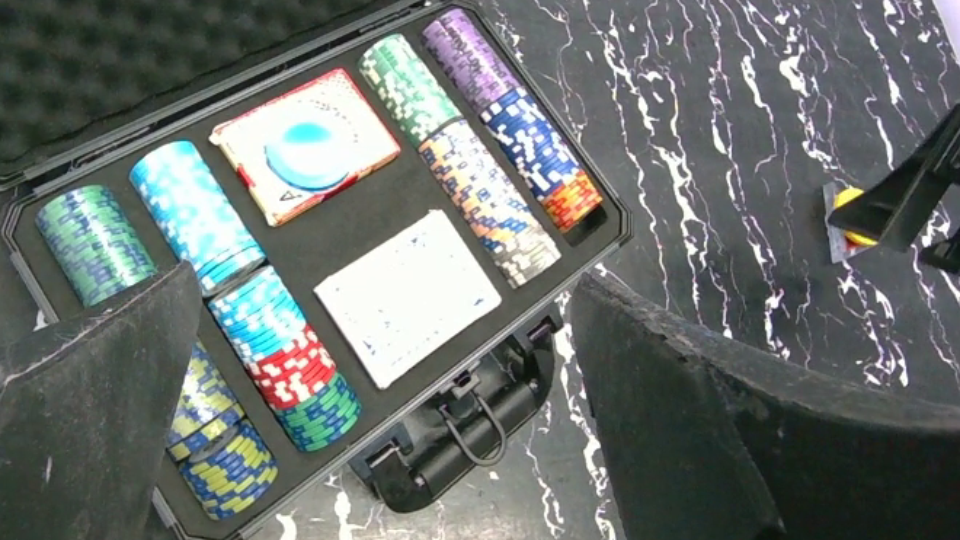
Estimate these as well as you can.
For the chips seen at (195, 208), the width is 3.8 cm.
Physically, the chips seen at (195, 208) is about 7.9 cm in length.
The depth of the chips seen at (195, 208) is 33.1 cm.
